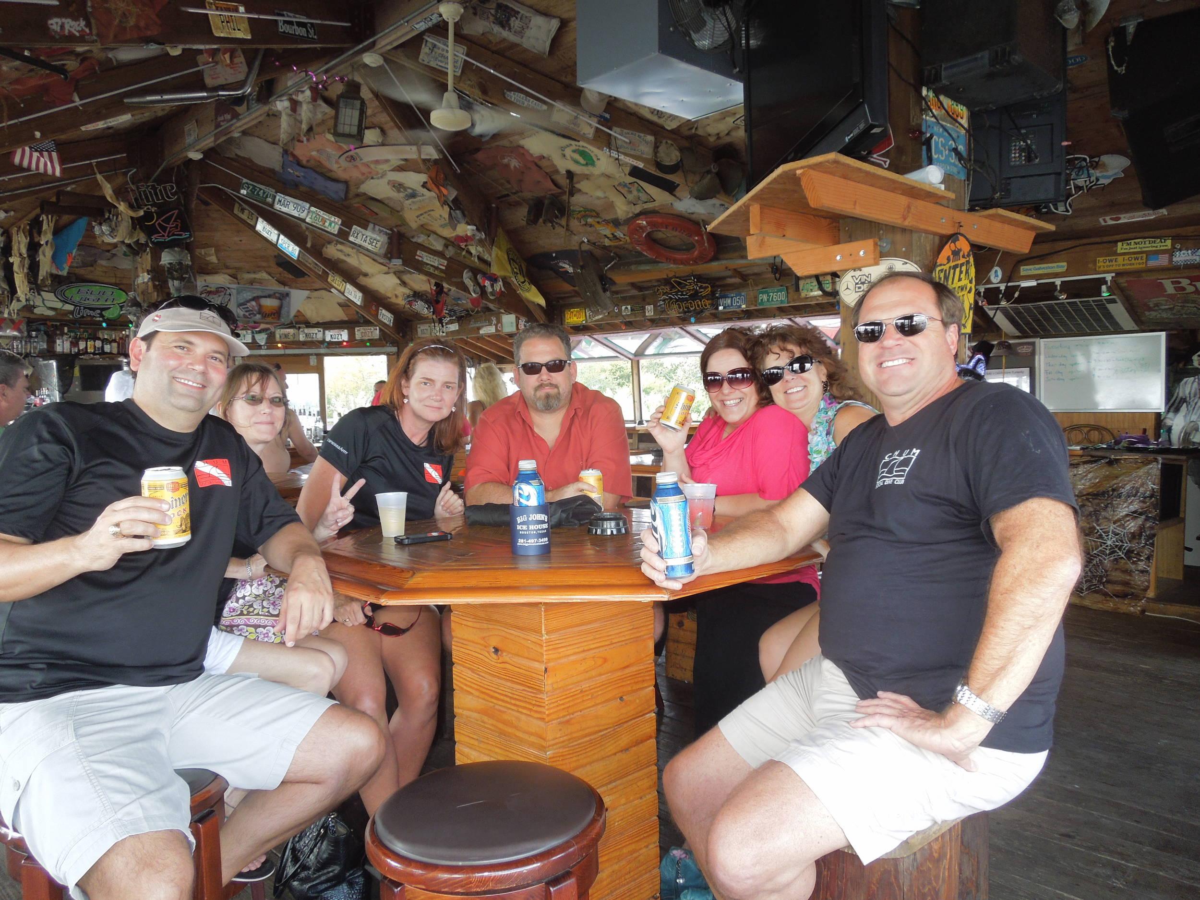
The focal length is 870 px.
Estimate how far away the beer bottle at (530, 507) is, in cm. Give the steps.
Edges: (530, 459), (530, 555)
Actual size ~ 19.8 cm
Apparent size = 555 - 459 = 96 px
Distance from the camera = focal length * actual size / apparent size = 870 * 19.8 / 96 = 179.4 cm
